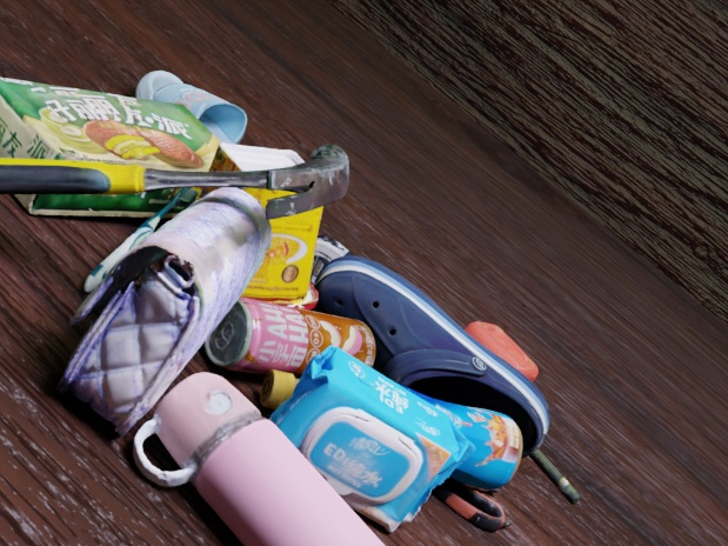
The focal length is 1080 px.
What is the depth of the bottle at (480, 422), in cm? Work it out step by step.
Endpoints: (266, 377), (520, 463)
Real size ≈ 21.5 cm
Size in pixels = sqrt((520 - 266)^2 + (463 - 377)^2) = 268 px
Depth = focal length * real size / size in pixels = 1080 * 21.5 / 268 = 86.6 cm
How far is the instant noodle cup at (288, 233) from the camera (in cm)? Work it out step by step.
Endpoints: (256, 146), (294, 303)
Real size ≈ 13.6 cm
Size in pixels = sqrt((294 - 256)^2 + (303 - 146)^2) = 162 px
Depth = focal length * real size / size in pixels = 1080 * 13.6 / 162 = 90.7 cm
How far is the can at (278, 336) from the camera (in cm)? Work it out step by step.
Endpoints: (208, 337), (375, 353)
Real size ≈ 13.7 cm
Size in pixels = sqrt((375 - 208)^2 + (353 - 337)^2) = 168 px
Depth = focal length * real size / size in pixels = 1080 * 13.7 / 168 = 88.1 cm
